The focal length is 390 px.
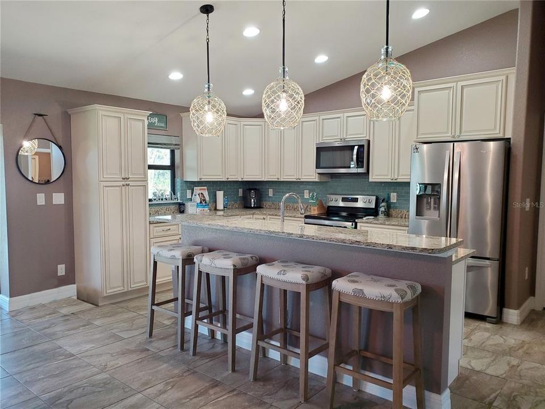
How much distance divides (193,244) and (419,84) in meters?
2.87

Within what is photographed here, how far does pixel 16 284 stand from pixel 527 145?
17.5 feet

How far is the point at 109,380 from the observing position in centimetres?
271

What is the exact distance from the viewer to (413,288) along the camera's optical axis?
7.15 ft

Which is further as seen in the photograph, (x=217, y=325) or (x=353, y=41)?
(x=353, y=41)

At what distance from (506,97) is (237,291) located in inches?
122

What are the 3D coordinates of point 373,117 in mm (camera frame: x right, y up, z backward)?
(649, 558, -2500)

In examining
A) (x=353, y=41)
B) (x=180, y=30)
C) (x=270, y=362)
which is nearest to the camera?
(x=270, y=362)

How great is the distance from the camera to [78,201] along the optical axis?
14.5 feet

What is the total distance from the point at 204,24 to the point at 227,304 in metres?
2.52

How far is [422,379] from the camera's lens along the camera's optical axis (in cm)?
226

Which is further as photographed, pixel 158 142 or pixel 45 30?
pixel 158 142

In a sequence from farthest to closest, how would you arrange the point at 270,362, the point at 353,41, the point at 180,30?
the point at 353,41 > the point at 180,30 > the point at 270,362

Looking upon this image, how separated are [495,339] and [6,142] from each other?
198 inches

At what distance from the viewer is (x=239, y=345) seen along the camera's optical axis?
3273mm

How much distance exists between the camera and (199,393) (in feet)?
8.33

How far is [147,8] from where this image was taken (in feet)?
10.3

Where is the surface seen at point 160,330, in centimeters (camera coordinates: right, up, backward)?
(-102, -115, -358)

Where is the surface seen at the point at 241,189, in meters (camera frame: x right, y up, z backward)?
(-0.51, 0.25, -6.41)

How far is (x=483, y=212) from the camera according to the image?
3.76 meters

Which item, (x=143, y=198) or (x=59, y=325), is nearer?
(x=59, y=325)

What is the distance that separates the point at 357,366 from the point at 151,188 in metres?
3.82

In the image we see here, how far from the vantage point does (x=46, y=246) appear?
430cm
